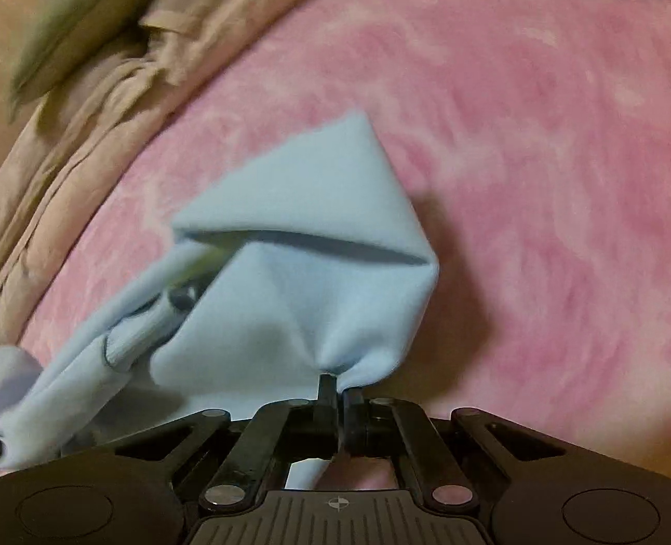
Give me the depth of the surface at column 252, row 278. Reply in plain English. Roughly 15.4 centimetres.
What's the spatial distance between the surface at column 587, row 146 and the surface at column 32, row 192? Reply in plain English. About 68.8 centimetres apart.
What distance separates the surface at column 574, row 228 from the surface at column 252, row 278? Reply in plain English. It's about 14.0 centimetres.
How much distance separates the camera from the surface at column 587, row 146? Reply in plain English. The camera is 16.0 centimetres from the surface at column 587, row 146.
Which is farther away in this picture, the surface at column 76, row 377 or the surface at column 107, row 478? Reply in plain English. It would be the surface at column 76, row 377.
